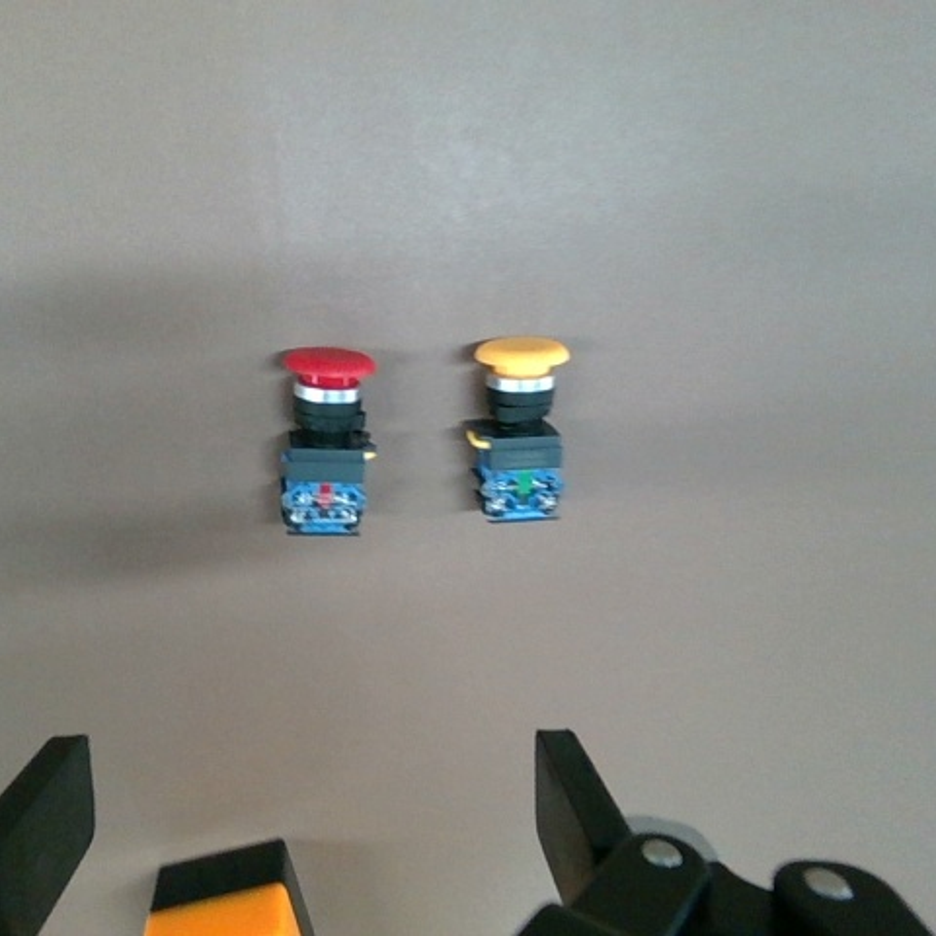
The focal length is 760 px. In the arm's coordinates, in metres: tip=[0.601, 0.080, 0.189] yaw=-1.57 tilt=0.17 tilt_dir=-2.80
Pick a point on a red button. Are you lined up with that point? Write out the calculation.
Red button: at (326, 441)
Where the gripper would land: (310, 503)
Gap right in the picture ≈ 0.008 m
Gap up in the picture ≈ 0.026 m
Picture right, in the arm's axes = (cos(yaw), sin(yaw)) = (cos(-1.57), sin(-1.57)) = (0.001, -1.000)
Picture up, in the arm's axes = (-sin(yaw), cos(yaw)) = (1.000, 0.001)
Move = gap right × picture right + gap up × picture up = 0.008 × (0.001, -1.000) + 0.026 × (1.000, 0.001) = (0.026, -0.008) m
New position = tip + move = (0.601, 0.080) + (0.026, -0.008) = (0.627, 0.072) m
Length of the move = √(0.026² + (-0.008)²) = 0.027 m
Lined up (within 0.02 m)? 0.027 ≥ 0.02, so no
